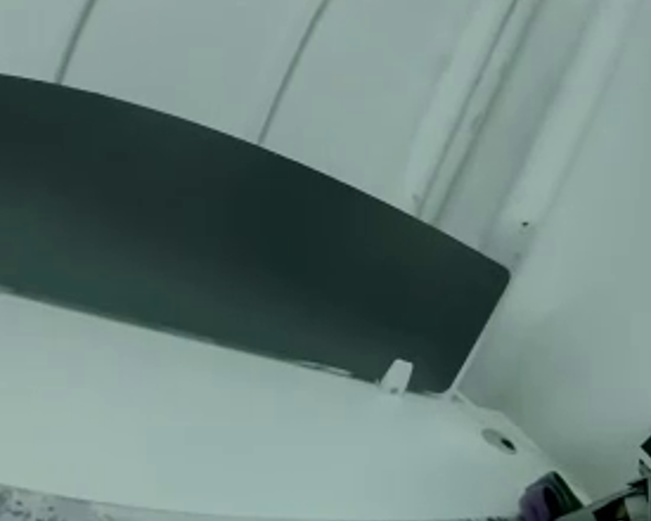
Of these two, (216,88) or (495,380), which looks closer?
(216,88)

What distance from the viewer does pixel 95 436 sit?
0.236 meters

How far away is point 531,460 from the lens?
0.459 meters

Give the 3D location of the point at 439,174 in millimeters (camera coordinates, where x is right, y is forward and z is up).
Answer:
(163, 531, 133)

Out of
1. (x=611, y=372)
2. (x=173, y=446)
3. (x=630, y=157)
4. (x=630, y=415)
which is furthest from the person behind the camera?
(x=630, y=157)

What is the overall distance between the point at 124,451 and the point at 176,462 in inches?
1.65

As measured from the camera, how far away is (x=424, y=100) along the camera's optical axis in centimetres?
58.0

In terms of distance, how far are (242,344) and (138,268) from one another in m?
0.161

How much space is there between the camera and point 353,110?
56.3cm

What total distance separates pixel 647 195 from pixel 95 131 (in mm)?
833

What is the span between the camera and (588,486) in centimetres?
41.5

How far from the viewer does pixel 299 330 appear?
479 millimetres

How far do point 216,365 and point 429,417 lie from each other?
12.60 inches

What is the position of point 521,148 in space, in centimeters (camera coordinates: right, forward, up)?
(34.9, 62.2, 22.5)

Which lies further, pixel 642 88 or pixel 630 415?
pixel 642 88

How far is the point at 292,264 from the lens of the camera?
1.495 feet

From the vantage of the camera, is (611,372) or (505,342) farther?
(505,342)

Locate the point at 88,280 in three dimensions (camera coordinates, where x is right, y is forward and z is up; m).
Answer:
(-0.285, 0.407, -0.009)

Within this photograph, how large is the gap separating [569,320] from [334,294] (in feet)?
1.525

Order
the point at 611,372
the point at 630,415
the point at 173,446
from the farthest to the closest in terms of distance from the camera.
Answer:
1. the point at 611,372
2. the point at 630,415
3. the point at 173,446

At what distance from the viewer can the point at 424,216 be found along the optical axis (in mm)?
542

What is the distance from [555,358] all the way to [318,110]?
597mm

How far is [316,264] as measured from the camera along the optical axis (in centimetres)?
46.1
